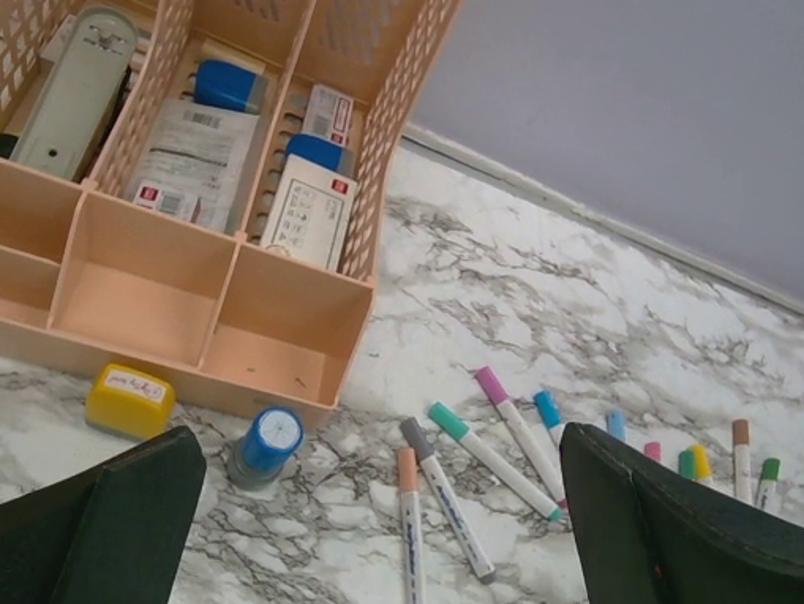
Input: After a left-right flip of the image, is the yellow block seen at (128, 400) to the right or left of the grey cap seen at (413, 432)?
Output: right
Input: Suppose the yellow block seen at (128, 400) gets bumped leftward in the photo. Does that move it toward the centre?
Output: no
